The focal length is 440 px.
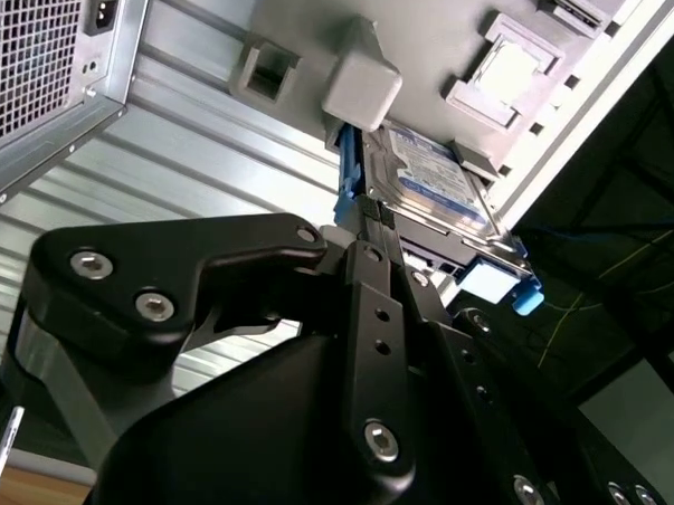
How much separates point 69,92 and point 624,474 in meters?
0.32

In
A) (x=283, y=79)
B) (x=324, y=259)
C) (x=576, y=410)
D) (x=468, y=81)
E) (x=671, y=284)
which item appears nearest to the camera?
(x=576, y=410)

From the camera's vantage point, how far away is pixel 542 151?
0.36 m

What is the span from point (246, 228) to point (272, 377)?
41 mm

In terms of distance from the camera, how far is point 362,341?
83 millimetres

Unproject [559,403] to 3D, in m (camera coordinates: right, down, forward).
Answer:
(0.052, 0.035, 0.102)

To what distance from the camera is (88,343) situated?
69 mm

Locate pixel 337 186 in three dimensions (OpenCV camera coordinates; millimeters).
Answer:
(0, -57, 378)

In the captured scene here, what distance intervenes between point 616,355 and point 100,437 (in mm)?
1941

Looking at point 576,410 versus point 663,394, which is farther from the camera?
point 663,394

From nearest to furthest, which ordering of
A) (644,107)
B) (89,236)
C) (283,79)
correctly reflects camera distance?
(89,236), (283,79), (644,107)

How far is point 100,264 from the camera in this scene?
74 millimetres

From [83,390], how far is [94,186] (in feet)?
1.20

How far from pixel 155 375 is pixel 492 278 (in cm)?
19.4

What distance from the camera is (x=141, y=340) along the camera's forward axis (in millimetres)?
66

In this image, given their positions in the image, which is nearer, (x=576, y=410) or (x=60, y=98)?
(x=576, y=410)

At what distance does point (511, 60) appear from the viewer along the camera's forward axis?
0.30 metres

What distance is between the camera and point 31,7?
20.1 centimetres

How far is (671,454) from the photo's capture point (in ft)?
4.61

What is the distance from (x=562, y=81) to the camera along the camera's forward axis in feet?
1.05

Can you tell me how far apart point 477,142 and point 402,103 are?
68mm

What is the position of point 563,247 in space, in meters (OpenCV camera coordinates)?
(0.704, -0.015, 1.364)

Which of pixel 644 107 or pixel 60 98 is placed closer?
pixel 60 98
